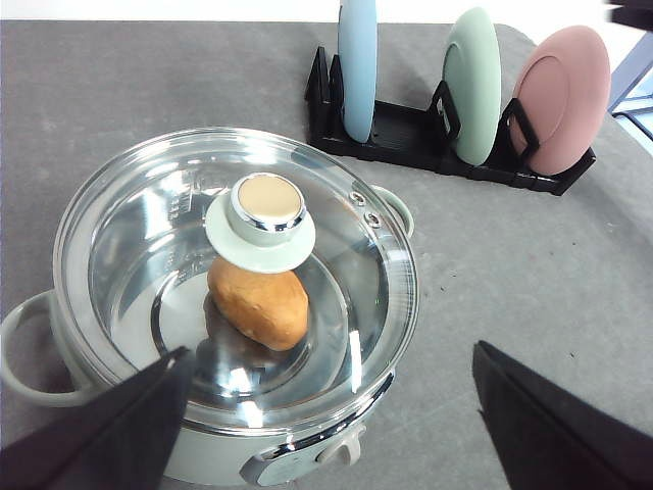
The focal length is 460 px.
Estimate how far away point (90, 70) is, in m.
0.589
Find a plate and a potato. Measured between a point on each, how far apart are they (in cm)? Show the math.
Plate: at (563, 82), depth: about 60.2 cm
Potato: at (266, 305), depth: about 34.5 cm
Gap in the image plane: about 42.8 cm
Depth gap = 60.2 - 34.5 = 25.7 cm
Distance = sqrt(gap in the image plane^2 + depth gap^2) = sqrt(42.8^2 + 25.7^2) = 49.9 cm
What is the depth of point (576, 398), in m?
0.092
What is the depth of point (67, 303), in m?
0.266
